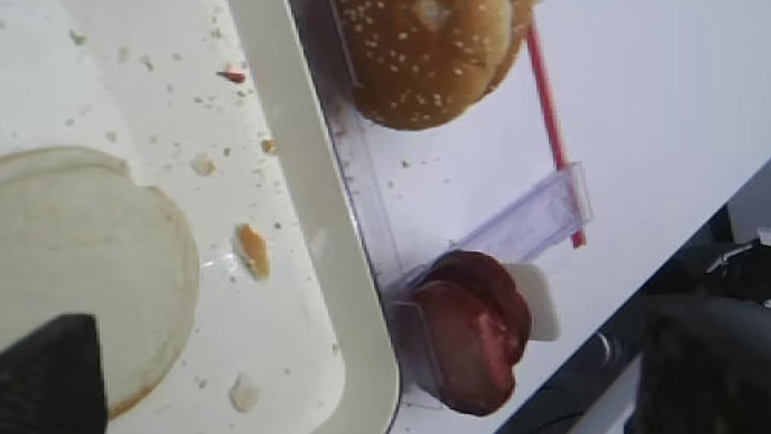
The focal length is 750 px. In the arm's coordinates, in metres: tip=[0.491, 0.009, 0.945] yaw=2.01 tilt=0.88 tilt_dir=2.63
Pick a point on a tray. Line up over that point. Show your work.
Tray: at (78, 25)
Going straight down, the gripper lands at: (12, 316)
Error right in the image: about 0.015 m
Error up in the image: about 0.093 m
Image right, in the arm's axes = (cos(yaw), sin(yaw)) = (cos(2.01), sin(2.01)) = (-0.425, 0.905)
Image up, in the arm's axes = (-sin(yaw), cos(yaw)) = (-0.905, -0.425)
Move = error right * image right + error up * image up = 0.015 * (-0.425, 0.905) + 0.093 * (-0.905, -0.425) = (-0.091, -0.026) m
Target = tip + move = (0.491, 0.009) + (-0.091, -0.026) = (0.400, -0.017) m
Distance to move = sqrt((-0.091)^2 + (-0.026)^2) = 0.095 m
Lined up to begin with (within 0.02 m)? 0.095 >= 0.02, so no
